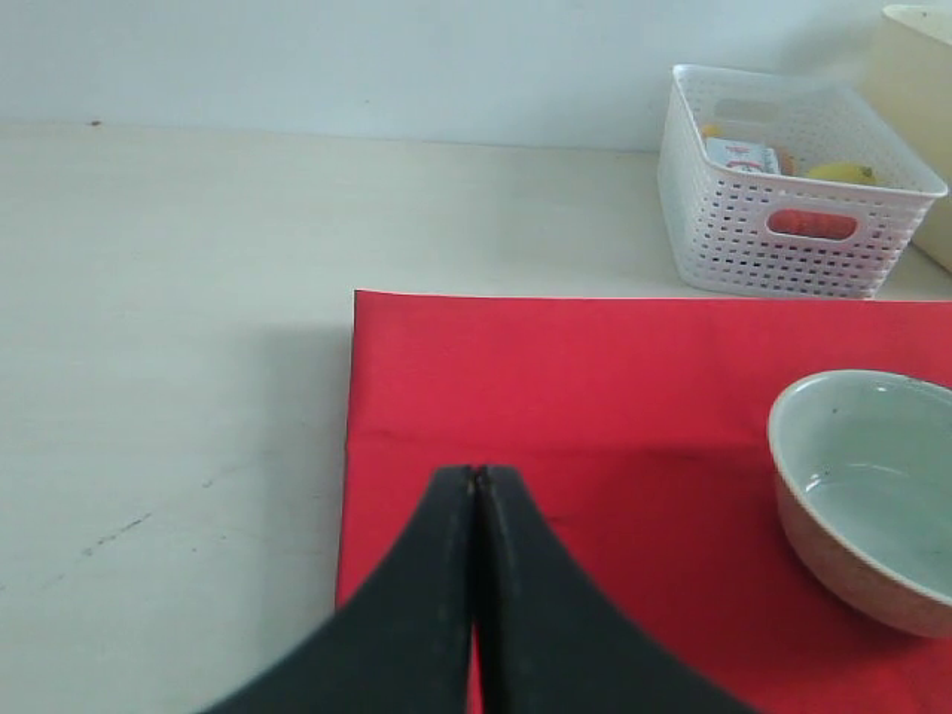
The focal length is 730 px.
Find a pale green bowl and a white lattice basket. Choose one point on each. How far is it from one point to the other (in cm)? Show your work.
Pale green bowl: at (870, 493), depth ≈ 34.2 cm
White lattice basket: at (789, 195), depth ≈ 44.3 cm
Offset in the image plane ≈ 15.5 cm
Depth offset = 44.3 − 34.2 = 10.1 cm
Straight-line distance = √(offset in the image plane² + depth offset²) = √(15.5² + 10.1²) = 18.5 cm
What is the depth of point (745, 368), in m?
0.401
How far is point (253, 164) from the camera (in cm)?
60.0
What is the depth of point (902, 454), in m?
0.339
